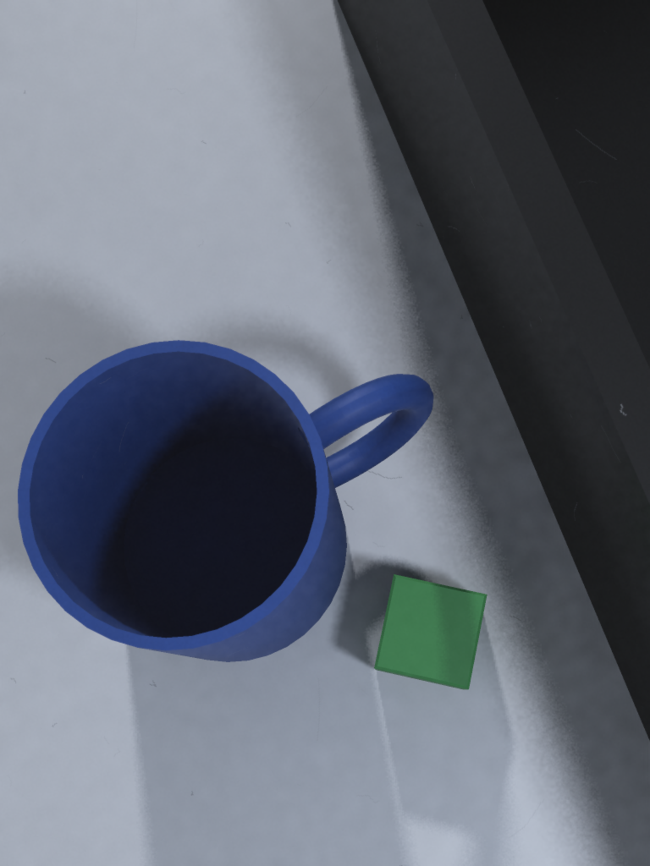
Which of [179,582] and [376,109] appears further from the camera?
[376,109]

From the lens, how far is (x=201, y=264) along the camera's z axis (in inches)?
16.58

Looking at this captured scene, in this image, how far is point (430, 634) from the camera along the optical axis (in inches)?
14.17

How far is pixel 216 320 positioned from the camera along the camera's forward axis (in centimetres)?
41.6

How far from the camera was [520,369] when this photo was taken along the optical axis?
36.2cm

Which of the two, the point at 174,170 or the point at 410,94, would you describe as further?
the point at 174,170

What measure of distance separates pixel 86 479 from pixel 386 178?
161mm

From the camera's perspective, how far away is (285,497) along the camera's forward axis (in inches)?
15.64

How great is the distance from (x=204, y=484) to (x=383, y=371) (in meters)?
0.073

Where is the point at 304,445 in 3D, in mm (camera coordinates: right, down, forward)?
(-6, 4, 339)

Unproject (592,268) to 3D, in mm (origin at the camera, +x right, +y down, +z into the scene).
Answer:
(65, -40, 287)

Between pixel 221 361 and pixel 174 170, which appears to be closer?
pixel 221 361

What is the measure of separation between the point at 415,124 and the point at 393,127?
4.1 cm

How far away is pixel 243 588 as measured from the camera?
1.284ft

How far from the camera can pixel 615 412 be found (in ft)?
0.916

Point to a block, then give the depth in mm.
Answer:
(431, 632), 360 mm

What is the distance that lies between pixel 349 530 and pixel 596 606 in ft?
0.276

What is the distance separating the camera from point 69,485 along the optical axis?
329 mm
